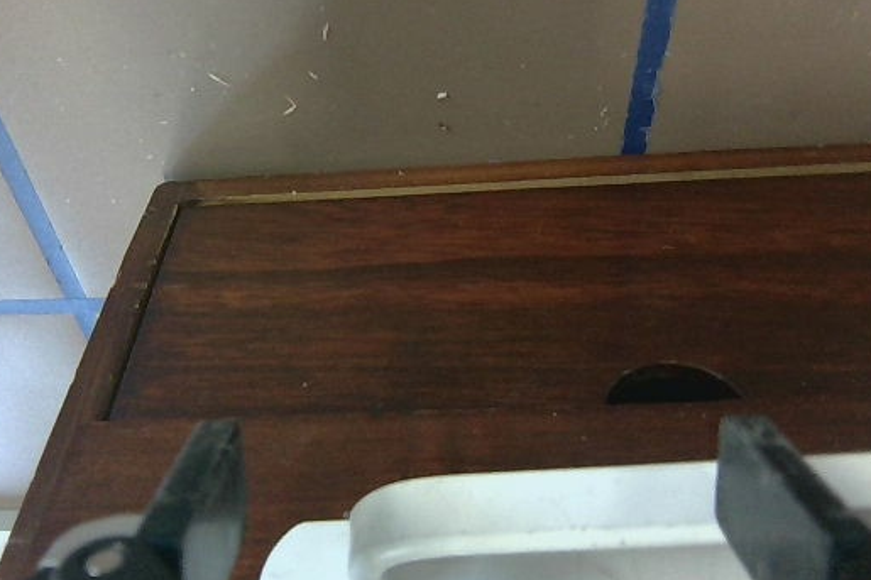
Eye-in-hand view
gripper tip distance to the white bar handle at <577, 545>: 4 cm.
